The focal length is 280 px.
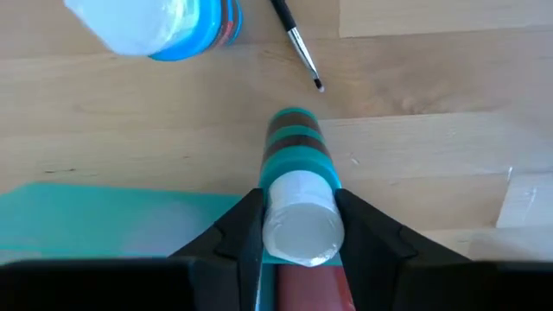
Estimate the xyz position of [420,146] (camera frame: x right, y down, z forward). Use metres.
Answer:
(0.095, -0.005, 0.184)

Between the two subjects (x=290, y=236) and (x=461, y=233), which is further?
(x=461, y=233)

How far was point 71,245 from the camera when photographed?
0.138m

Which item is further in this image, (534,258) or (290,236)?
(534,258)

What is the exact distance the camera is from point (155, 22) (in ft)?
0.212

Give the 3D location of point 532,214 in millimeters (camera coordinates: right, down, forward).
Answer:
(190, 45, 206)

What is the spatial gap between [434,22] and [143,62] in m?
0.166

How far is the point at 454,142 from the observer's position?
18.3cm

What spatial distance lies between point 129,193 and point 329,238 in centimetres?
15.4

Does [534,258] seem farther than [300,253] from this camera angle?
Yes

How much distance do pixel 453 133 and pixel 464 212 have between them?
2.63 inches

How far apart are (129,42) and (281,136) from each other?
76 millimetres

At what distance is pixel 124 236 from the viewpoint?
14.8cm

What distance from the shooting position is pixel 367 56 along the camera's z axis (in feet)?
0.529

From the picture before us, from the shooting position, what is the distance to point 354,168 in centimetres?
19.1

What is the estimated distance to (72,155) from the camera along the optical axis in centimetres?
18.8

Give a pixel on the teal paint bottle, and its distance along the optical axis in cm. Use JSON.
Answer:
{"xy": [296, 186], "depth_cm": 9.4}

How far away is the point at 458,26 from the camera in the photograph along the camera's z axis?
0.154 meters
